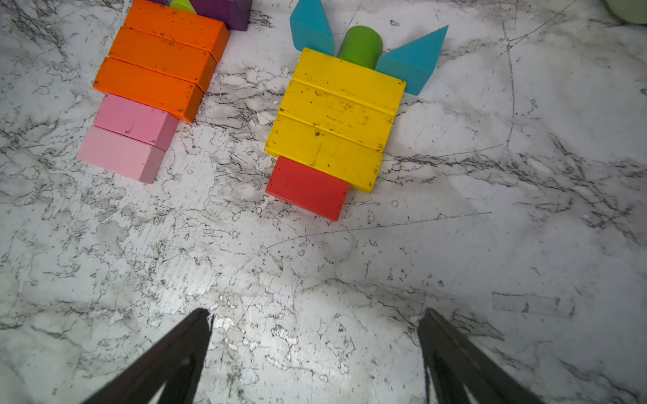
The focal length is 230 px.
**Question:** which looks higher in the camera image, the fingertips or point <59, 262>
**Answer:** point <59, 262>

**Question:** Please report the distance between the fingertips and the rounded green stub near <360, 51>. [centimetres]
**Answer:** 19.3 cm

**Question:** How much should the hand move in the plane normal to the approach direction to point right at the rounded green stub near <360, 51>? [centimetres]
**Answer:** right 3.5 cm and up 10.5 cm

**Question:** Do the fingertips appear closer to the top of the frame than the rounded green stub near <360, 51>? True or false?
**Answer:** false

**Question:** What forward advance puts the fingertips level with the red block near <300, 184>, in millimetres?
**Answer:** 100 mm

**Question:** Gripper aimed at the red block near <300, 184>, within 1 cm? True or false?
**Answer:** false

